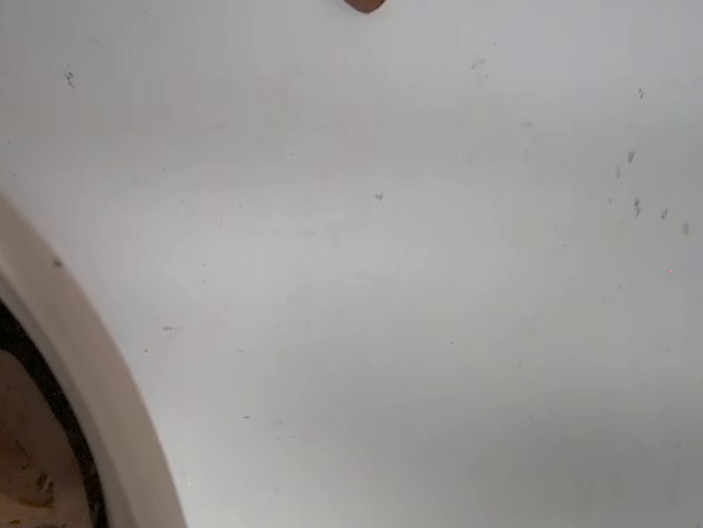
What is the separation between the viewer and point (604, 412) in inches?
13.57

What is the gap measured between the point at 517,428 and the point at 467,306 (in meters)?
0.06

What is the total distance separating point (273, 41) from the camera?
0.29 metres

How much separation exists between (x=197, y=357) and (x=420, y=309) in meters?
0.11

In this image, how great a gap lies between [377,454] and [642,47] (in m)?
0.26

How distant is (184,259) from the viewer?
25.2 centimetres

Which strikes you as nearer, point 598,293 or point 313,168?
point 313,168

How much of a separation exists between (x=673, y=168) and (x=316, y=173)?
20.8cm

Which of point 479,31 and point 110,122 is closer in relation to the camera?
point 110,122

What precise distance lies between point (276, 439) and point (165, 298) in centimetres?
7.6

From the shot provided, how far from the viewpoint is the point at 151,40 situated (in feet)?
0.85

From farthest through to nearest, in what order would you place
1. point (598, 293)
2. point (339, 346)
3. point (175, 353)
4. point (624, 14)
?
point (624, 14) → point (598, 293) → point (339, 346) → point (175, 353)

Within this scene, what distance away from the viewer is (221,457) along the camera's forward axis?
0.25m

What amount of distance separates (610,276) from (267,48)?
0.680 feet

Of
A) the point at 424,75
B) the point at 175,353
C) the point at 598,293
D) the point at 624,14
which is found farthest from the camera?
the point at 624,14

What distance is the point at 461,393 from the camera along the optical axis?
307 mm

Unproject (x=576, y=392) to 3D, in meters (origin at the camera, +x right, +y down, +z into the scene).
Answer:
(0.107, 0.062, 0.338)

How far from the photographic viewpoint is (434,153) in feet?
1.05

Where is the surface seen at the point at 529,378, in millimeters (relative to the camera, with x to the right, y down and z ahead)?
(82, 55, 326)

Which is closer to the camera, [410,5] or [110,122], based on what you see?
[110,122]

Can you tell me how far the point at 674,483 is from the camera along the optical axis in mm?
359

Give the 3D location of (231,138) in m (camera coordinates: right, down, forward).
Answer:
(-0.055, -0.052, 0.271)

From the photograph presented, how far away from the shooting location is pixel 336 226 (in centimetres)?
28.9
